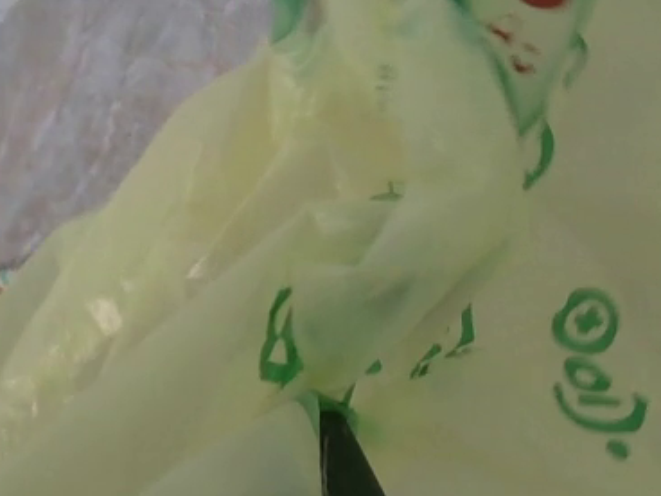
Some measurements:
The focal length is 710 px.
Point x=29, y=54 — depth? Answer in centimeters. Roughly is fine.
About 48 centimeters.
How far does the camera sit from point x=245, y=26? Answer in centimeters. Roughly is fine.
About 37 centimeters.
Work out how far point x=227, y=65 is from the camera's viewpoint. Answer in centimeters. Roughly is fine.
About 37 centimeters.
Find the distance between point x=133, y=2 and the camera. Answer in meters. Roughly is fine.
About 0.43 meters.
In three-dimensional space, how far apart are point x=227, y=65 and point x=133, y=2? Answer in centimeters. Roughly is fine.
About 11 centimeters.
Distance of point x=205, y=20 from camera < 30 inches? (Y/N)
Y.
